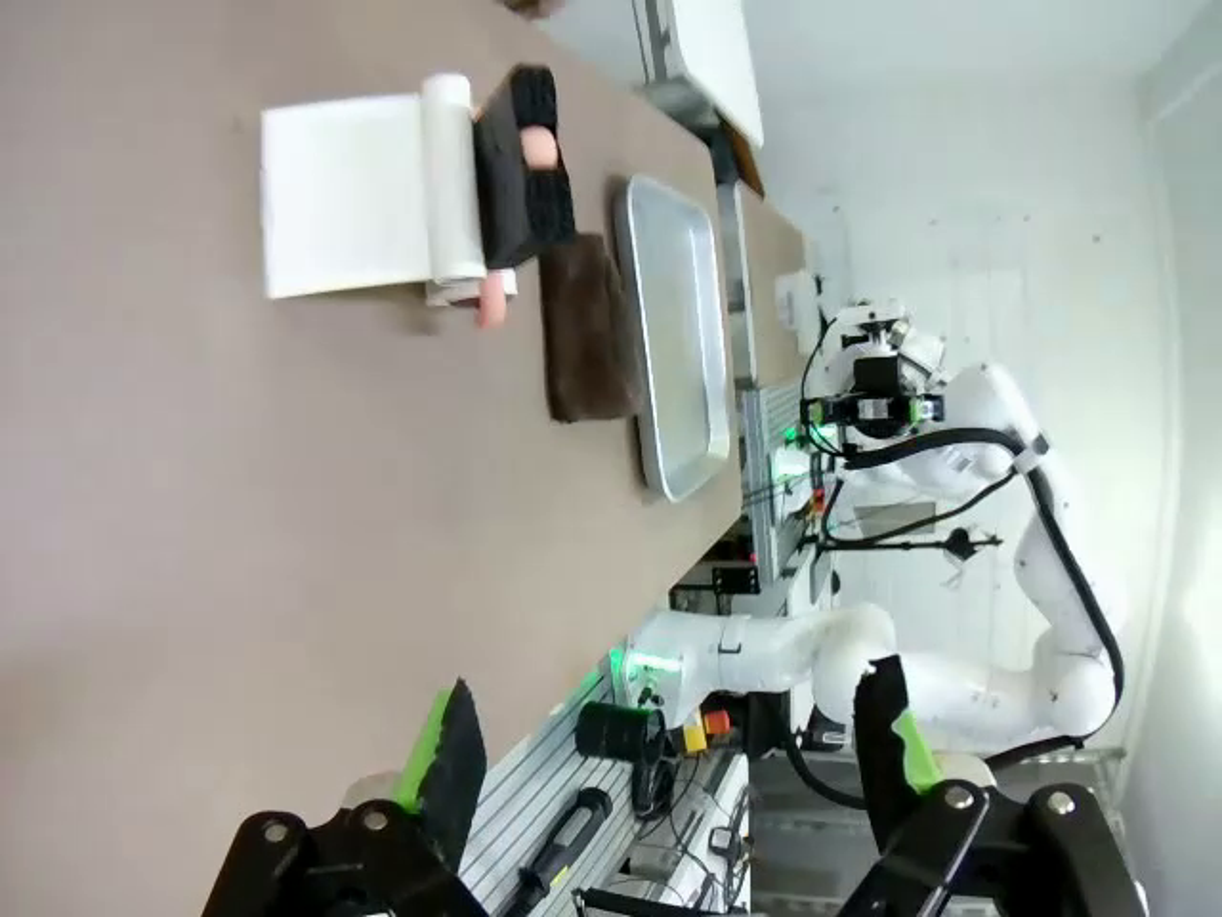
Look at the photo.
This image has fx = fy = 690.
Find which of the cloth and the table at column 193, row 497 lies farther from the camera. Answer in a sentence.

Of the pair the cloth and the table, the one farther out is the cloth.

Compute the real length of the cloth. Answer in a sentence.

Based on the photo, the length of the cloth is estimated at 16.4cm.

